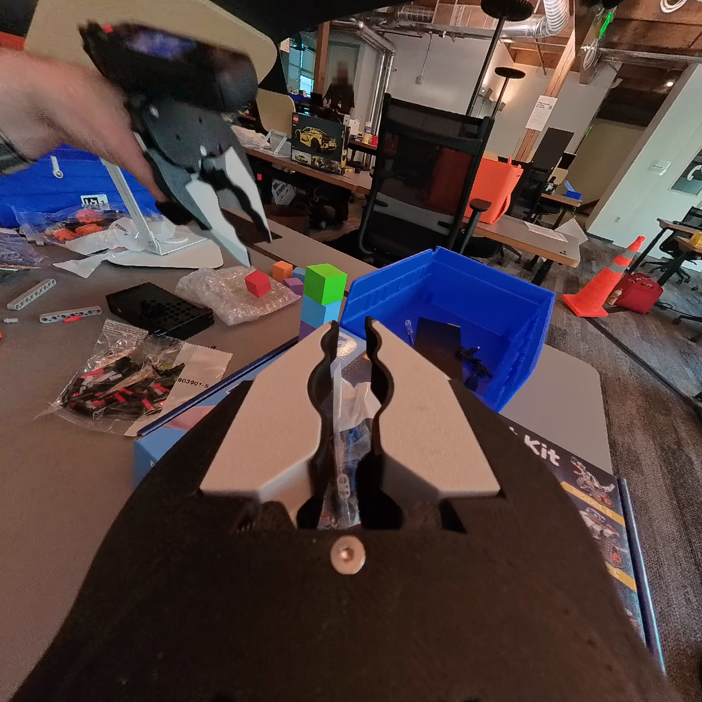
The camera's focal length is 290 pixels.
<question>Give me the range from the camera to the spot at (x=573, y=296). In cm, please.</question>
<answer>Maybe 282.8 centimeters.</answer>
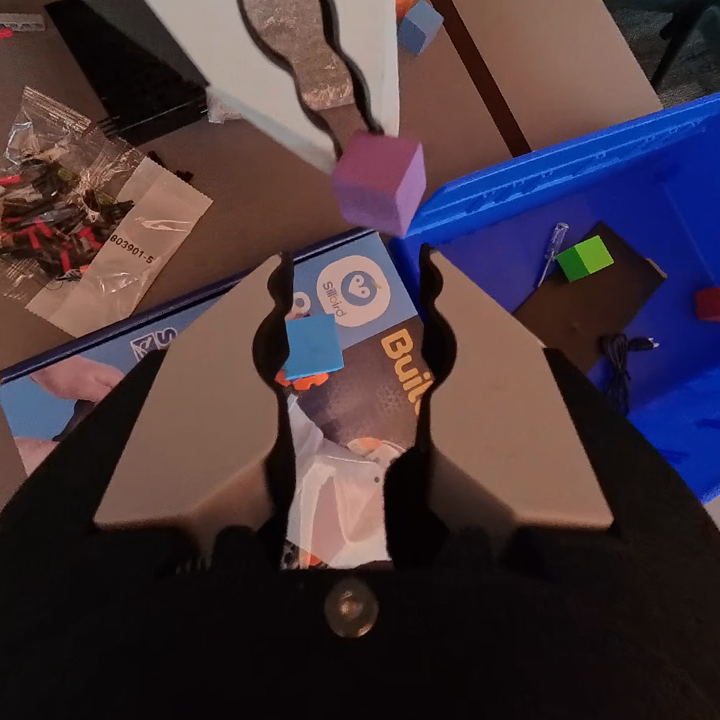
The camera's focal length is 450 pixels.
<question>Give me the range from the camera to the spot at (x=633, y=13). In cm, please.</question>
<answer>Maybe 130.8 centimeters.</answer>
